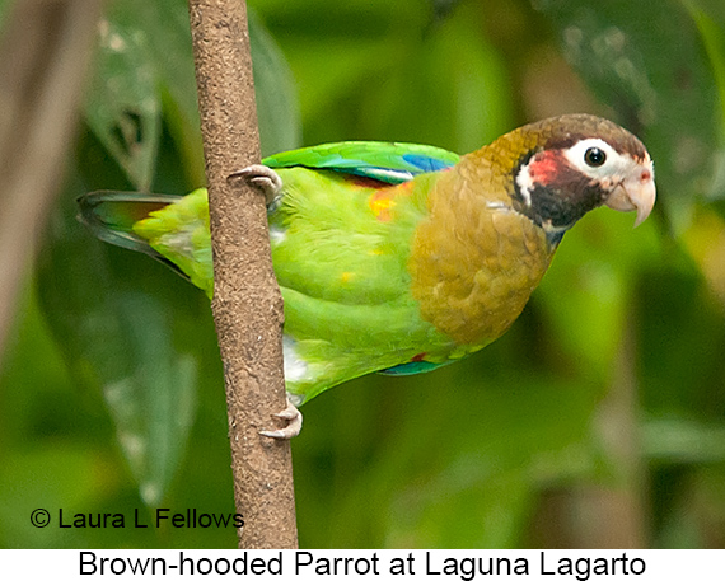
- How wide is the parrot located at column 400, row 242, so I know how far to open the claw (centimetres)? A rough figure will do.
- 8 centimetres
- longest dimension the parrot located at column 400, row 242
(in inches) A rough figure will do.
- 8 inches
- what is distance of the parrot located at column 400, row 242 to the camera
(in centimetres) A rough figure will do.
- 51 centimetres
